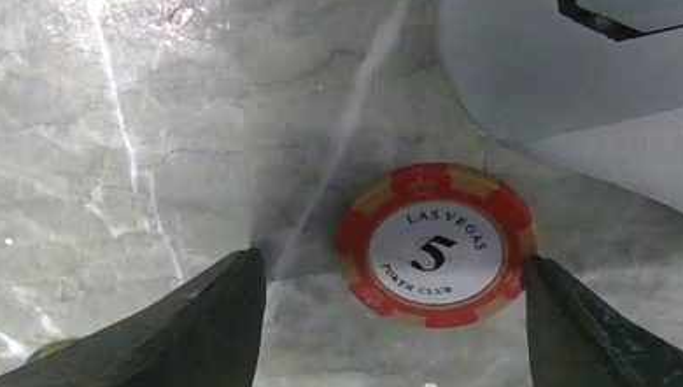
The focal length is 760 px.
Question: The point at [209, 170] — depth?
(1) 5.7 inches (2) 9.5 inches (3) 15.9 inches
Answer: (1)

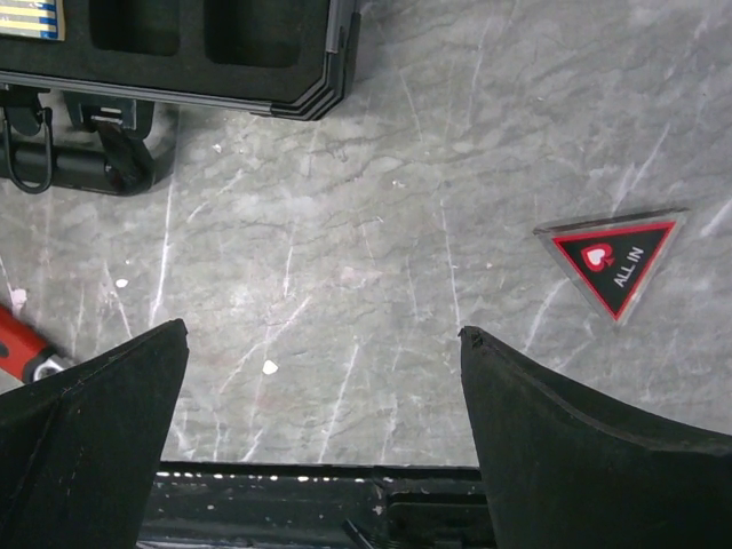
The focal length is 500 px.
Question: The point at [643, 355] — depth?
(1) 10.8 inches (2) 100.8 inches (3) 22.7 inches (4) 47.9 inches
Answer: (1)

